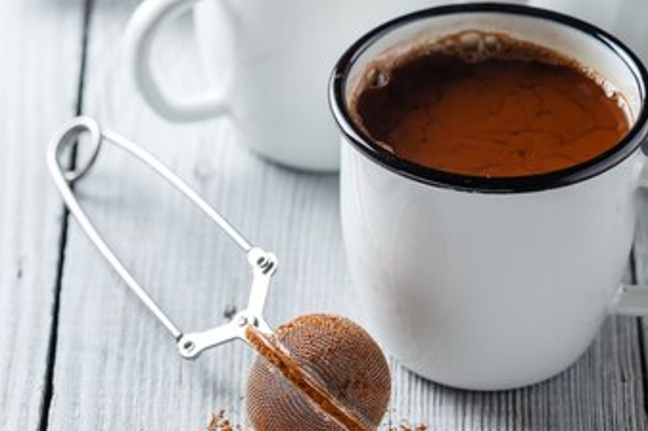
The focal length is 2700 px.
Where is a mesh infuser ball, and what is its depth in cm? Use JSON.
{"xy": [290, 364], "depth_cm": 69.7}
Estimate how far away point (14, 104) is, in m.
0.85
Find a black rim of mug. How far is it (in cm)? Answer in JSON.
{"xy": [474, 179], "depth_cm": 68.8}
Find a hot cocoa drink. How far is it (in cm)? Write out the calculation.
Pixel: (489, 108)
Endpoints: (355, 98), (629, 117)
Size in the image = sqrt((629 - 355)^2 + (117 - 98)^2) = 275 px
True size: about 7.5 cm
Depth = focal length * true size / size in the image = 2700 * 7.5 / 275 = 73.6 cm
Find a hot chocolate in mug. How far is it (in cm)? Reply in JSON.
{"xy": [507, 230], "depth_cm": 69.7}
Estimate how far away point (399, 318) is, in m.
0.73
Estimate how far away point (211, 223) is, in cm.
80.4
